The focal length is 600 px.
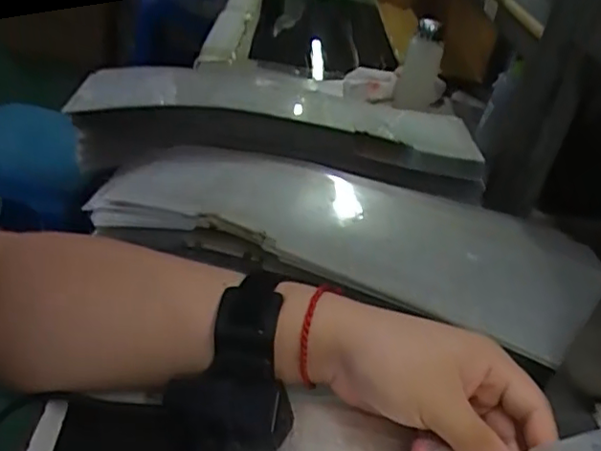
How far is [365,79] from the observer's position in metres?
0.918

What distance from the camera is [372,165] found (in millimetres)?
600

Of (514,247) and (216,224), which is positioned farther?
(514,247)

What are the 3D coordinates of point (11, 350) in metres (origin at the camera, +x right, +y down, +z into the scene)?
(-0.171, 0.074, 0.365)

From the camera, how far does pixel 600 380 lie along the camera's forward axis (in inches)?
16.99

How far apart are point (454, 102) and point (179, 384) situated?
82.4 centimetres

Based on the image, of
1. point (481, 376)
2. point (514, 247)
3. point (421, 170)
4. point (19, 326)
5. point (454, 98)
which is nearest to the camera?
point (481, 376)

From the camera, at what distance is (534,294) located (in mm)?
510

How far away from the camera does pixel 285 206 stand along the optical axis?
513mm

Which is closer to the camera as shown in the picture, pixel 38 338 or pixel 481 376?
pixel 481 376

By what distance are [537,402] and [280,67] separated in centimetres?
63.4

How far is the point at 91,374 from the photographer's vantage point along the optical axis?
1.229 ft

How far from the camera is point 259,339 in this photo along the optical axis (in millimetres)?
353

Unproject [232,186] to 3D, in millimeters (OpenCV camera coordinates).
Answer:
(-59, -34, 522)

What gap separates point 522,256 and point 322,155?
0.703ft

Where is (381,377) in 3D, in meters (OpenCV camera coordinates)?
(0.044, 0.083, 0.324)

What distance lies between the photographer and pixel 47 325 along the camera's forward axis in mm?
368

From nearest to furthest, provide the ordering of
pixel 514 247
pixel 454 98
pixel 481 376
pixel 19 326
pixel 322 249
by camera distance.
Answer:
pixel 481 376
pixel 19 326
pixel 322 249
pixel 514 247
pixel 454 98

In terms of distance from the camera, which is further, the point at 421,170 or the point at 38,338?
the point at 421,170

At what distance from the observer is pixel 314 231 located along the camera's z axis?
19.29 inches

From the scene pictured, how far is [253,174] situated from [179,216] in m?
0.093

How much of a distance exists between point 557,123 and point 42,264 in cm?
49.3

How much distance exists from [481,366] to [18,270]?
27.4cm
